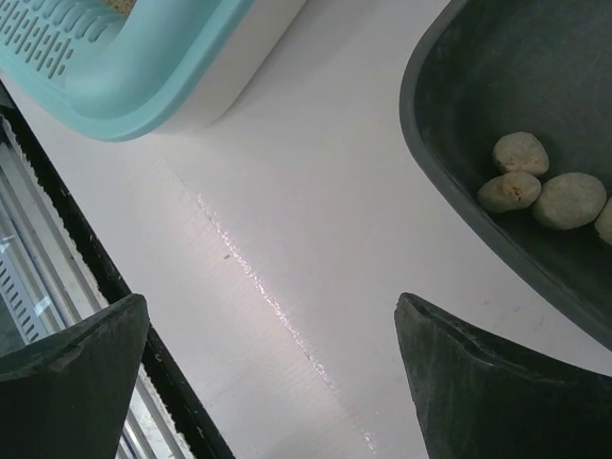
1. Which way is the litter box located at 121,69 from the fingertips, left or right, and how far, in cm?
left 9.0 centimetres
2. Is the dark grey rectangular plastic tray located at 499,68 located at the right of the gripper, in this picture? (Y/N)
Y
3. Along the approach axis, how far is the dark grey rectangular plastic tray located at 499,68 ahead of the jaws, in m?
0.176 metres
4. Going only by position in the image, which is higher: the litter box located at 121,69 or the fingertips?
the litter box located at 121,69
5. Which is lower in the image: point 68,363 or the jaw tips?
point 68,363
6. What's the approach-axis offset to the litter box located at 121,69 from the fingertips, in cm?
16.4 centimetres
